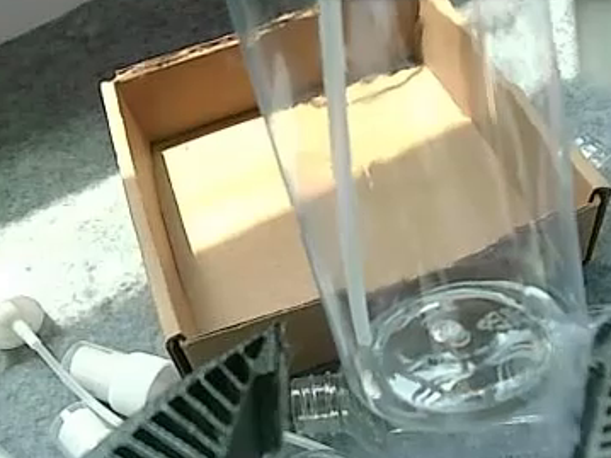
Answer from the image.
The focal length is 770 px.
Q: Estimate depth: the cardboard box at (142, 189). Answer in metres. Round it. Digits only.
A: 0.29
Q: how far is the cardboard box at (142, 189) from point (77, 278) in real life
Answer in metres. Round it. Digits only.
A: 0.05
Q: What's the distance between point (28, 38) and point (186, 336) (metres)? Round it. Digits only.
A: 0.28
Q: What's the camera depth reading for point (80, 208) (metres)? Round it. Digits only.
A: 0.35
